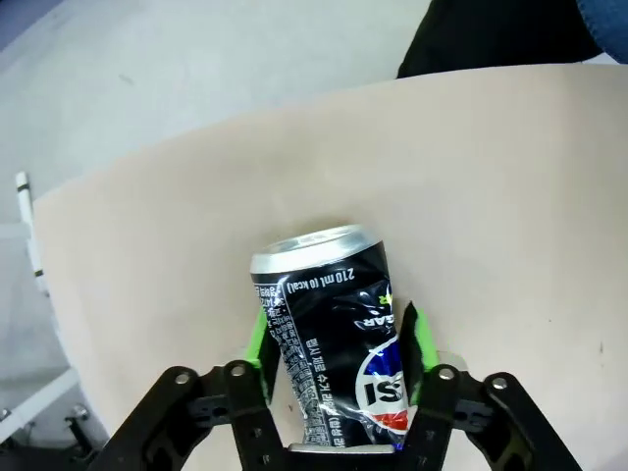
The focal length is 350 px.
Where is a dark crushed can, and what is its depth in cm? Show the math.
Position in the image: (321, 282)
Endpoints: (282, 354), (396, 331)
Apparent span = √((396 - 282)² + (354 - 331)²) = 116 px
Real span ≈ 4.0 cm
Distance from the camera = focal length × real span / apparent span = 350 × 4.0 / 116 = 12.1 cm
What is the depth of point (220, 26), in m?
0.83
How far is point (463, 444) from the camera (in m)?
0.17
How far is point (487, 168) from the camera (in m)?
0.15
